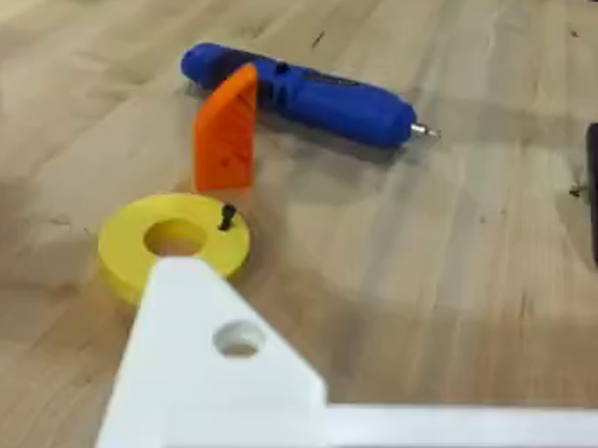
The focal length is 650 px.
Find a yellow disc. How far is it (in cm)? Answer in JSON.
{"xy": [166, 225], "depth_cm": 40.2}
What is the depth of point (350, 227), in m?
0.44
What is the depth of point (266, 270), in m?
0.40
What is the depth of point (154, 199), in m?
0.41
